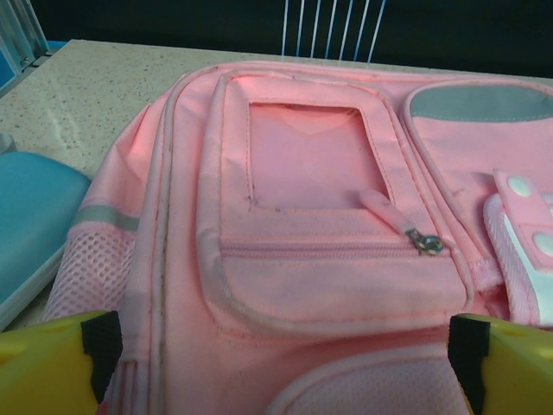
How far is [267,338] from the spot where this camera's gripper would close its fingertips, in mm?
34

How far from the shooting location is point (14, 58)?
0.389 metres

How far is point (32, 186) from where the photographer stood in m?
0.184

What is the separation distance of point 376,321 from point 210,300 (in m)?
0.063

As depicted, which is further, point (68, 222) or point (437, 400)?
point (68, 222)

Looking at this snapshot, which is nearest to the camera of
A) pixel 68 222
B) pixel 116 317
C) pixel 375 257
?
pixel 116 317

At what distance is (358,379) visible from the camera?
0.114m

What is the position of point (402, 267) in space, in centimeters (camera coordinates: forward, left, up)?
(14.0, -5.2, -2.5)

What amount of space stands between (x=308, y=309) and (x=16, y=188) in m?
0.172

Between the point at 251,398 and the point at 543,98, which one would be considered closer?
the point at 251,398

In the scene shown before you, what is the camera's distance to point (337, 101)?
0.209m

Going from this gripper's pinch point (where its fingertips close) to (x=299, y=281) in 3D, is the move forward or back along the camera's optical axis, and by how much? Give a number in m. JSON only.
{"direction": "forward", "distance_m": 0.040}

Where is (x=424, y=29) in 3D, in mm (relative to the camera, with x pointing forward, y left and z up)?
(403, -180, 215)

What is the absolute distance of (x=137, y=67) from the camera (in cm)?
37.0

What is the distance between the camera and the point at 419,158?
0.624 feet

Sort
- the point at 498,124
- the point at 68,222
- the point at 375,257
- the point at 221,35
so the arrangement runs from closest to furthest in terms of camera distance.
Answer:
the point at 375,257
the point at 68,222
the point at 498,124
the point at 221,35

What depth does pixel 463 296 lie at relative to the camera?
0.132 meters

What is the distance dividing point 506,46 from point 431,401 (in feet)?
1.531

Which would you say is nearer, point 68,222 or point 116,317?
point 116,317

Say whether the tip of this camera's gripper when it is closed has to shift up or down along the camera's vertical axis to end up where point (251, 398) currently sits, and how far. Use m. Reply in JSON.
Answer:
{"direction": "down", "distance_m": 0.033}

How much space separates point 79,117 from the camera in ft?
0.981

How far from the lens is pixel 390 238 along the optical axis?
14.8 centimetres

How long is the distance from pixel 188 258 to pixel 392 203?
9.8 cm

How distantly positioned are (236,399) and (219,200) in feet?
0.259

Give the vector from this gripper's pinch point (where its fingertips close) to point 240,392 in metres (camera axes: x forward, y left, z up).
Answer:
(0.024, 0.014, -0.031)

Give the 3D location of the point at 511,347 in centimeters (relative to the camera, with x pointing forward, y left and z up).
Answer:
(6.9, -4.9, -2.9)

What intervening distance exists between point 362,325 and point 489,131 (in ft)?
0.531
